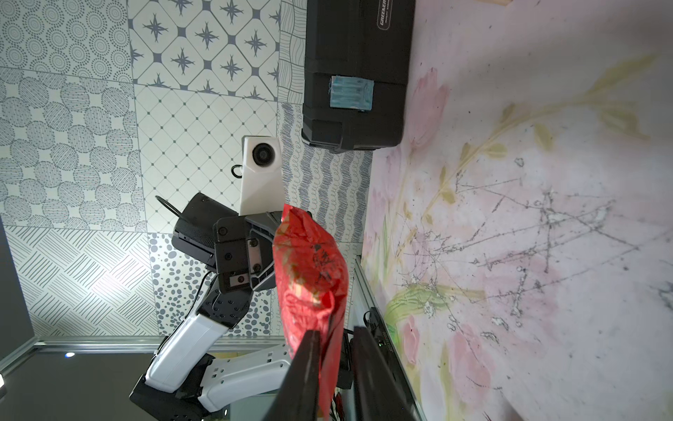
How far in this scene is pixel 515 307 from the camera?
0.192 m

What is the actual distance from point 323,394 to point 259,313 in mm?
757

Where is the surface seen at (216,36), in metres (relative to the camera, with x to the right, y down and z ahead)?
(-0.276, -0.372, 0.554)

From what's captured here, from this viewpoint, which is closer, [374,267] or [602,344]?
[602,344]

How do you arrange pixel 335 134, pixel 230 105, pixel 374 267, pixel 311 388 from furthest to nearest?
pixel 230 105 → pixel 374 267 → pixel 335 134 → pixel 311 388

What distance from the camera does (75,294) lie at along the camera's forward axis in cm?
66.2

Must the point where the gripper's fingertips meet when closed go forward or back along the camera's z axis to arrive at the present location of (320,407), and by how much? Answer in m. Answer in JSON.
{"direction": "back", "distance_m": 0.017}

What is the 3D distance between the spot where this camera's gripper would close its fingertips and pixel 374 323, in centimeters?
45.5

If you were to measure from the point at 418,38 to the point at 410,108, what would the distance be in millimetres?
101

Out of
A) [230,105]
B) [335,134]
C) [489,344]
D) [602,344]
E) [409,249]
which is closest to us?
[602,344]

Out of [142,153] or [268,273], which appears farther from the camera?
[142,153]

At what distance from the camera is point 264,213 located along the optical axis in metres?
0.227

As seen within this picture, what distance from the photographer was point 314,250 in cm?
11.3

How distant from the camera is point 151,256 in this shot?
2.164ft

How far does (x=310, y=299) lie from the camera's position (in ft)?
0.302

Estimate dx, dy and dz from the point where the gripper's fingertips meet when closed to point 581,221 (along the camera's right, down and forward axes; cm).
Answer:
(15.6, -4.1, 5.3)

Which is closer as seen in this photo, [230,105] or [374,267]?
[374,267]

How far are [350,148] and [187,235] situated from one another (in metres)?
0.277

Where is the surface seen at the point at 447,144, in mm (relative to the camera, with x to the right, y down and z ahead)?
(142, -71, 292)

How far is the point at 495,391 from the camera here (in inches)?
8.10

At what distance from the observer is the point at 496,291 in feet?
0.688

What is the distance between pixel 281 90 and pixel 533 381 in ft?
2.107

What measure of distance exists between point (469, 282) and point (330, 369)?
21.2cm

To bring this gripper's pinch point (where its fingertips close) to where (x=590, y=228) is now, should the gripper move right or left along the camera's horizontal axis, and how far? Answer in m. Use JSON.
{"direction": "right", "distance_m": 0.157}

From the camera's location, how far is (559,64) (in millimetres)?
165

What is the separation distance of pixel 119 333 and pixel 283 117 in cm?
78.2

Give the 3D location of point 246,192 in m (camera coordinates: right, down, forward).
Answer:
(-0.089, -0.013, 0.240)
